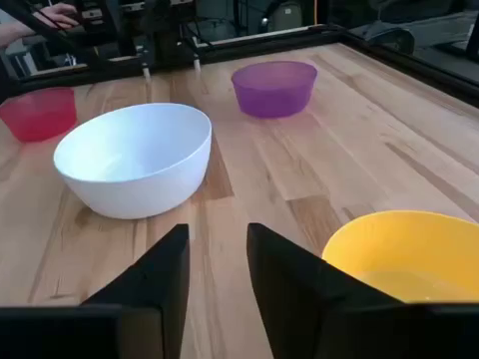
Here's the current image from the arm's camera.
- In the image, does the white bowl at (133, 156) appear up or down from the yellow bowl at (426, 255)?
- Up.
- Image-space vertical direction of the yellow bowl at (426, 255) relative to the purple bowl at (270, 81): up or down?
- Down.
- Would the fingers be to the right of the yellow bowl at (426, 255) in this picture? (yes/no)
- No.
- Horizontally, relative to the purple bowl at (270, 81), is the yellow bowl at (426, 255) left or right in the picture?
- Right.
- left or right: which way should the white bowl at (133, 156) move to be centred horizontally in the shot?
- Right.
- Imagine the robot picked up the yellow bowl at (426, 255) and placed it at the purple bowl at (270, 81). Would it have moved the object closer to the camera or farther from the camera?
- Farther.
